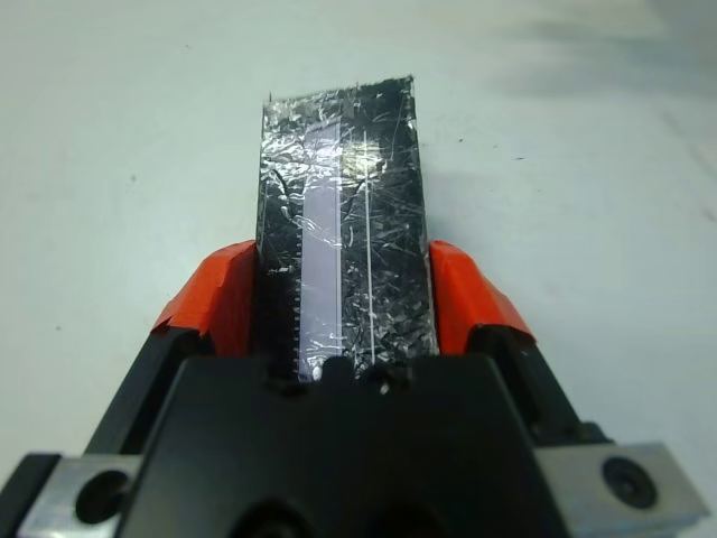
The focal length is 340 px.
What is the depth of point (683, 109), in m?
0.185
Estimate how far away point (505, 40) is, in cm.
23.2
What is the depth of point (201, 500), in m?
0.042
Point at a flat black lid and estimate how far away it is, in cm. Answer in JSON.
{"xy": [342, 214], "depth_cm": 11.9}
